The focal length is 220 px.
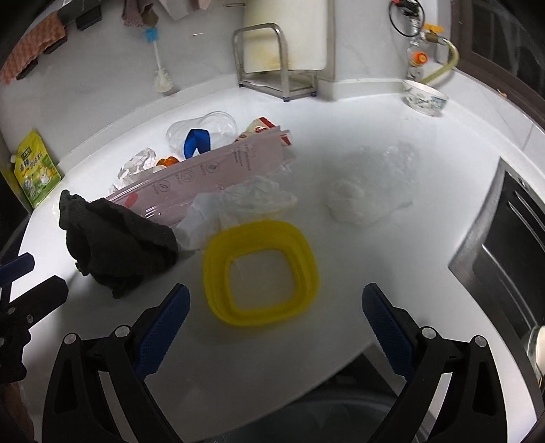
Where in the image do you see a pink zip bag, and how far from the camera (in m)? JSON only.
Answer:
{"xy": [212, 171], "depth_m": 0.172}

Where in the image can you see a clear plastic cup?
(207, 125)

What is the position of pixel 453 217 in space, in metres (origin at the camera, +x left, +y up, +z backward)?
(-0.189, 0.007, -0.164)

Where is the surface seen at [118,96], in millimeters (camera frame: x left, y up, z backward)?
(360, 299, -339)

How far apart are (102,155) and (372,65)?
2.066 feet

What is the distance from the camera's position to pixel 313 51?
0.258 metres

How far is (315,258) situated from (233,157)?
104mm

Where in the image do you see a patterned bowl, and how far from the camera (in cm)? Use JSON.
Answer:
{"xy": [425, 96], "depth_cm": 30.2}

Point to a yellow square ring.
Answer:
(261, 269)

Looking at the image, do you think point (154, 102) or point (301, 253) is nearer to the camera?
point (301, 253)

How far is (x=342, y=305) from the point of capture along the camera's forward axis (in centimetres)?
12.8

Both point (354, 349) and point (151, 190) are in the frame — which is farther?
point (151, 190)

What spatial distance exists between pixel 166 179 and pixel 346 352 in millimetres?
185

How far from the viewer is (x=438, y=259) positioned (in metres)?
0.139

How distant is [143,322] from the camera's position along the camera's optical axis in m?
0.070

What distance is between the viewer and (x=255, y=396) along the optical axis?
95 millimetres

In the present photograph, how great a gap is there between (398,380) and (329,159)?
0.730 ft

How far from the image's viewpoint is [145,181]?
0.512 feet

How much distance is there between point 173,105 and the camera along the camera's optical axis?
0.435 meters

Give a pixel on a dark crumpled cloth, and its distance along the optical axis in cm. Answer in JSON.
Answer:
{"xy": [115, 237], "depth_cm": 11.1}

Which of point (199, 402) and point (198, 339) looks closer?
point (199, 402)

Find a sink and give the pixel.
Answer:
[512,248]

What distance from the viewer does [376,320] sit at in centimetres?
8.7
